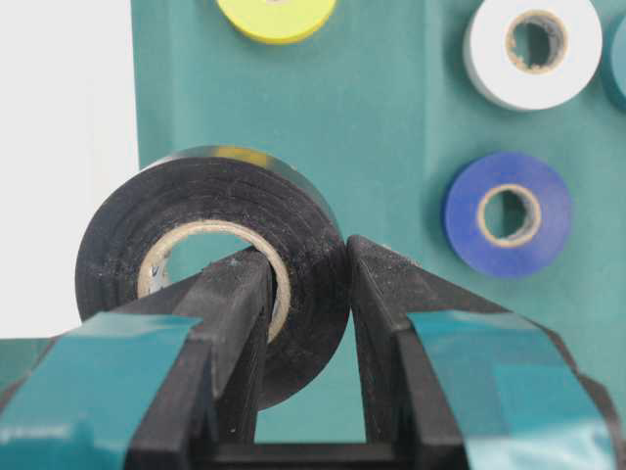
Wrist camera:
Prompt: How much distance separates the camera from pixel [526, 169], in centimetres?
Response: 37 cm.

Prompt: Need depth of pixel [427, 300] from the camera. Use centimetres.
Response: 11 cm.

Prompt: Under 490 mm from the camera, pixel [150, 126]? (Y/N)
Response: Y.

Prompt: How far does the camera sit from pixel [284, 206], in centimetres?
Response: 15 cm.

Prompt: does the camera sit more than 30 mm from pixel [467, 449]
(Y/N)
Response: Y.

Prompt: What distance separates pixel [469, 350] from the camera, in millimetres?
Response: 87 mm.

